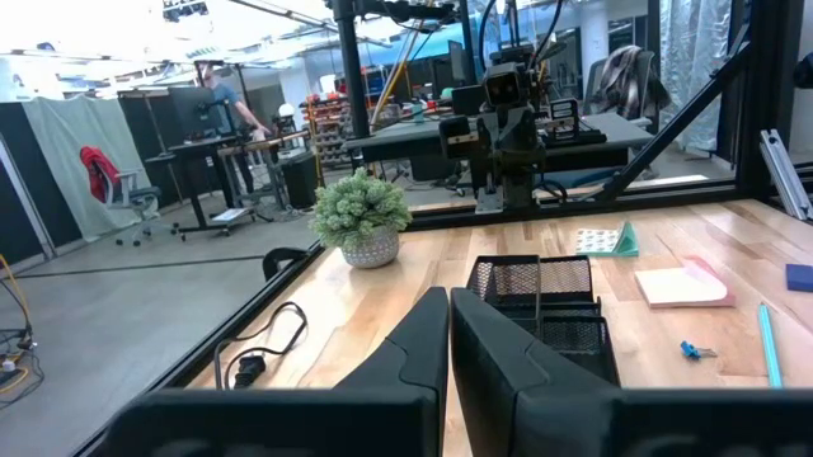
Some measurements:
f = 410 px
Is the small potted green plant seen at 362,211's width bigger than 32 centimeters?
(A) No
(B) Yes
(A) No
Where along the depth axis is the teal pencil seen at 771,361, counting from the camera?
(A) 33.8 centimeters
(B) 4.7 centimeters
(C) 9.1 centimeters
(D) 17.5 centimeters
(A) 33.8 centimeters
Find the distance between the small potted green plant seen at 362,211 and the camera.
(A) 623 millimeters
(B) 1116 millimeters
(A) 623 millimeters
